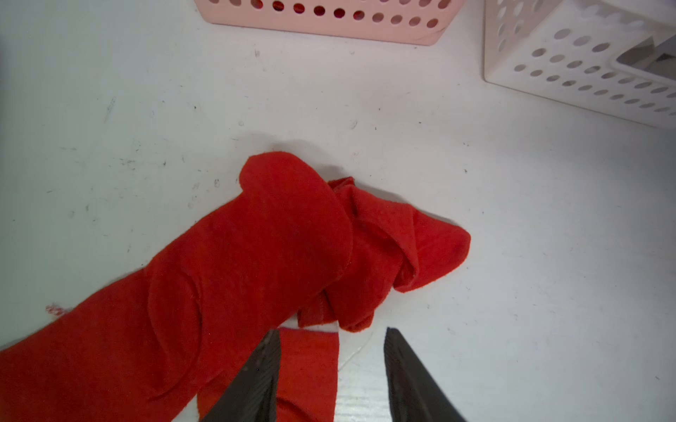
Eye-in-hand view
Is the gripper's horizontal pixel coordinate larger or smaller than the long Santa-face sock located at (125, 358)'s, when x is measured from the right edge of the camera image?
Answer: smaller
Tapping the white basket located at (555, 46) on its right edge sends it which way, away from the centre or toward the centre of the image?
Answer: toward the centre
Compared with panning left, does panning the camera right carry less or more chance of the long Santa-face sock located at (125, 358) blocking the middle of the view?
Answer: less
